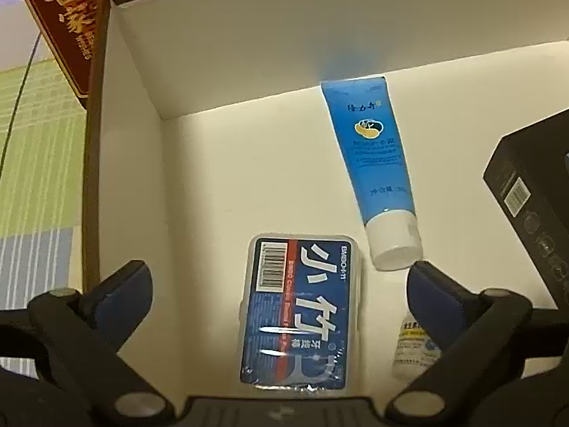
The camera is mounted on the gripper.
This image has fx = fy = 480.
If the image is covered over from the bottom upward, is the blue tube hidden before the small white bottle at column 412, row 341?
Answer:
no
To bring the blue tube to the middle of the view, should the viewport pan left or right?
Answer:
right
